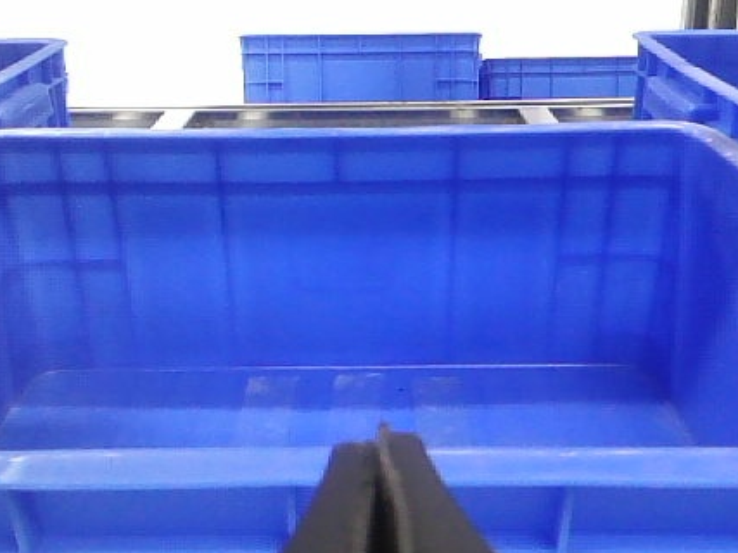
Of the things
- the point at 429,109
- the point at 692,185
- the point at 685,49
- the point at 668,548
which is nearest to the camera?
the point at 668,548

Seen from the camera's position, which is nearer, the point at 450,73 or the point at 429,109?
the point at 429,109

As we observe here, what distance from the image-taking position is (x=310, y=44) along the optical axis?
1.444 m

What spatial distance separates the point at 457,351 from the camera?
539mm

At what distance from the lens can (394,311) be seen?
52.8 cm

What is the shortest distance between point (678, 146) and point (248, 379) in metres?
0.292

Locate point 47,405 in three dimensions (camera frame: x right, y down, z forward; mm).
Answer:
(-194, 78, 516)

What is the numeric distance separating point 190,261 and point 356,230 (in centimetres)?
10.3

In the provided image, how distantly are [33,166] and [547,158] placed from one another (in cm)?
29.7

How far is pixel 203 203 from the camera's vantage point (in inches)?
19.73

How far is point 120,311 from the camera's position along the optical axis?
1.743 feet

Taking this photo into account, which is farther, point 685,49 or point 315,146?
point 685,49

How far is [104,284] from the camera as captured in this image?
20.62 inches

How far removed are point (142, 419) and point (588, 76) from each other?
1436mm

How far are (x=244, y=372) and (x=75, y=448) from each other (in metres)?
0.112

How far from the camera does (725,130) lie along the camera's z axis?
565 mm

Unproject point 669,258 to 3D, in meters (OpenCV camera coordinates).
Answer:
(0.177, -0.011, 0.498)

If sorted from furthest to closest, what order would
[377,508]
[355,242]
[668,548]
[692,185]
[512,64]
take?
1. [512,64]
2. [355,242]
3. [692,185]
4. [668,548]
5. [377,508]

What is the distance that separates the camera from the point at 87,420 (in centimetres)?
50.1

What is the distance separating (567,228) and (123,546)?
351 millimetres

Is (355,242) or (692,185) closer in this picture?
(692,185)

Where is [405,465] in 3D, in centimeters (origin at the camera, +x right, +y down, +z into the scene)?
(0.4, 2.3, 10.3)

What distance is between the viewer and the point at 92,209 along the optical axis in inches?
19.84
